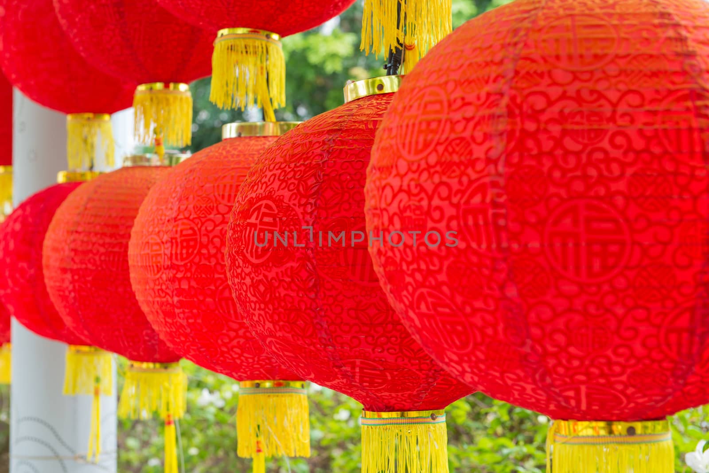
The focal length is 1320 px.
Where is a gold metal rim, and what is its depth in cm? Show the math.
Location: (609, 428)
Opposite edges: (553, 428), (668, 428)
Size in the image = 668 − 553 = 115 px
True size ≈ 9.0 cm
Depth = focal length × true size / size in the image = 1320 × 9.0 / 115 = 103.3 cm
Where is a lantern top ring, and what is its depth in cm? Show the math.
Location: (257, 129)
Opposite edges: (222, 131), (301, 122)
Size in the image = √((301 − 222)² + (131 − 122)²) = 80 px
True size ≈ 8.8 cm
Depth = focal length × true size / size in the image = 1320 × 8.8 / 80 = 145.2 cm
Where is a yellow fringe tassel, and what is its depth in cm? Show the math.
Location: (89, 381)
Opposite edges: (85, 346), (96, 459)
Size in the image = √((96 − 85)² + (459 − 346)²) = 114 px
True size ≈ 16.8 cm
Depth = focal length × true size / size in the image = 1320 × 16.8 / 114 = 194.5 cm
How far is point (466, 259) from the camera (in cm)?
97.8
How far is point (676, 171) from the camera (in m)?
0.94
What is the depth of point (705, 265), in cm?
94.7
